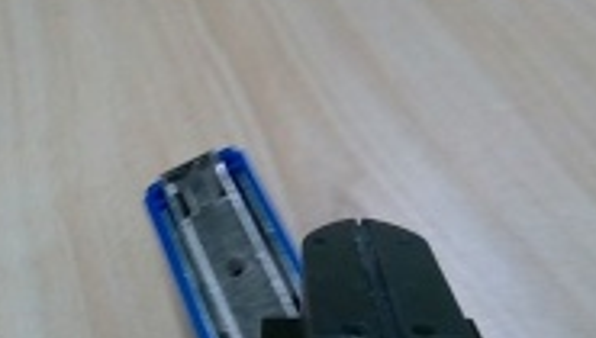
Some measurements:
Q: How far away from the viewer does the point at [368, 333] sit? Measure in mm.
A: approximately 80 mm
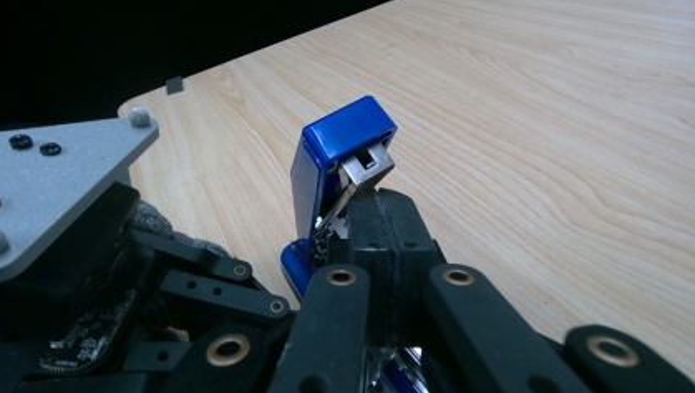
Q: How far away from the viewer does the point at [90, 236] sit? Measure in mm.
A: approximately 96 mm
